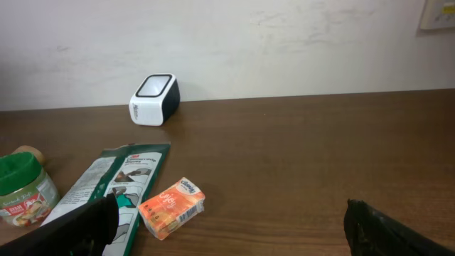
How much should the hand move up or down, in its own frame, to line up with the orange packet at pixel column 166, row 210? 139 mm down
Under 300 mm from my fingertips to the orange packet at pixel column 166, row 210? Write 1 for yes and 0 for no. 1
